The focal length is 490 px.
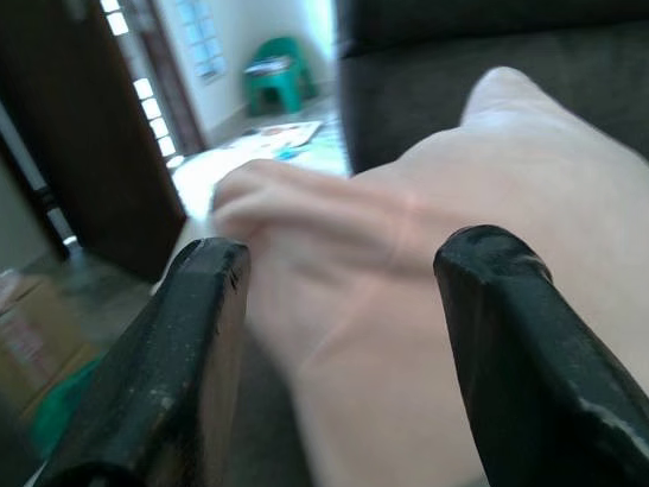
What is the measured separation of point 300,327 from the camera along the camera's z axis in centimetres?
23.5

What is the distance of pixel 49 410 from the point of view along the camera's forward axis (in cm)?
86.3

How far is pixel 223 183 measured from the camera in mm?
267

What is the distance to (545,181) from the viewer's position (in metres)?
0.280

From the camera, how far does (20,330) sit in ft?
2.986

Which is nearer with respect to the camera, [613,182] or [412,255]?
[412,255]

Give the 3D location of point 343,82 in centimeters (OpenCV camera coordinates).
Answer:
(2.5, -21.8, 64.3)

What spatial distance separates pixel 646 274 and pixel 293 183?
193 millimetres

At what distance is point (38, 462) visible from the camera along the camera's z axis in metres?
0.757

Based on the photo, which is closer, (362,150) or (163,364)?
(163,364)

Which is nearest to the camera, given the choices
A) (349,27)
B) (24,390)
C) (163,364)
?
(163,364)

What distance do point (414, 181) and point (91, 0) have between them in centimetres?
97.6

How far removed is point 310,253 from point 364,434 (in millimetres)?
90

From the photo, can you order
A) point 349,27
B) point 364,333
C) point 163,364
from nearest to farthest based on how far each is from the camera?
1. point 163,364
2. point 364,333
3. point 349,27

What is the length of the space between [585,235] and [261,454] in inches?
9.72

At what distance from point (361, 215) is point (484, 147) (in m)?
0.117

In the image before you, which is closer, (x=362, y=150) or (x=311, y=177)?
(x=311, y=177)

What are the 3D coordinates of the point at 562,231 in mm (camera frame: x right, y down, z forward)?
(126, -7, 258)

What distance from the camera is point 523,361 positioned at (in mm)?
66

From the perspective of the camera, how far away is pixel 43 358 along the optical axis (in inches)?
37.31

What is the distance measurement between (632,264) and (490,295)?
0.228 m

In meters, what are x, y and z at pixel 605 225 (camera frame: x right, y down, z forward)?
(0.154, -0.010, 0.266)

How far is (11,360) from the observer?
89.2cm
